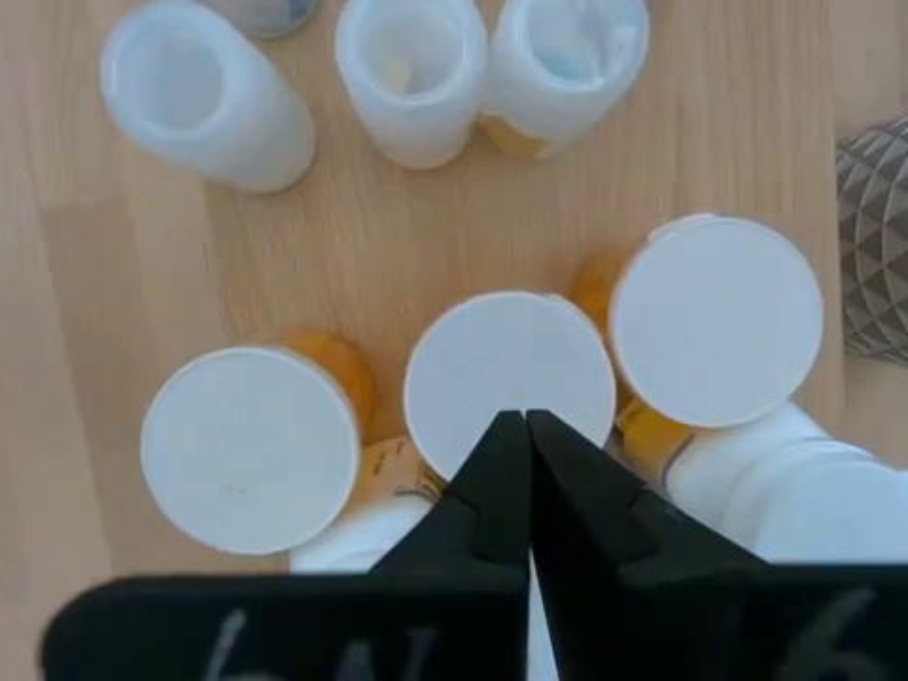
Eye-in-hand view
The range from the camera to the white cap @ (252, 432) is 0.13 m.
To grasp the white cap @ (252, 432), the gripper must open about 0.05 m.
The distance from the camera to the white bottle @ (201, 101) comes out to 0.13 m.
